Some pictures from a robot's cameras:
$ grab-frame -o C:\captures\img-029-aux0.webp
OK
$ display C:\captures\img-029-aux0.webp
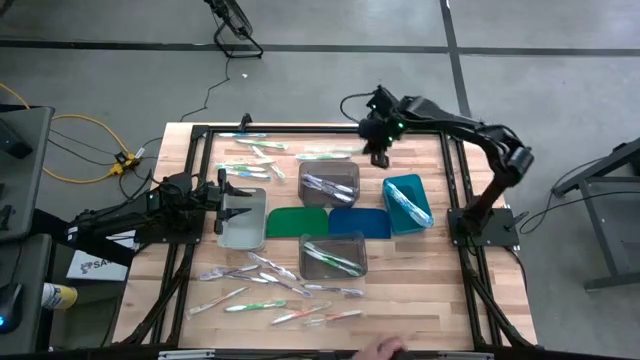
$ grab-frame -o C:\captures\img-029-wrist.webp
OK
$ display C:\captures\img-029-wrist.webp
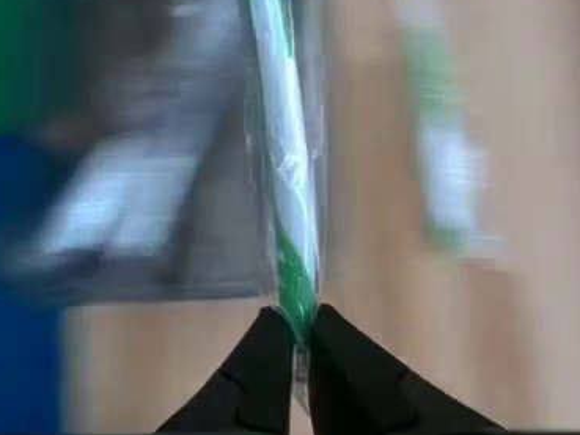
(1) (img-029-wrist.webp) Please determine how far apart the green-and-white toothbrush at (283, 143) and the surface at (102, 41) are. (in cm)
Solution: 22.7 cm
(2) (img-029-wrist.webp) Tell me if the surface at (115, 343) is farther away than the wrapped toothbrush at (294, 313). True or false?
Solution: true
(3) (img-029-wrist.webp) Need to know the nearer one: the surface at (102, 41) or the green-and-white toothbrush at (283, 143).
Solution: the green-and-white toothbrush at (283, 143)
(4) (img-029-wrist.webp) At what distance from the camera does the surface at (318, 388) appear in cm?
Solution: 8.4 cm
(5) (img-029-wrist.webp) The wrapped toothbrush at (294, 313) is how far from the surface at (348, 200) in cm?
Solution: 17.7 cm
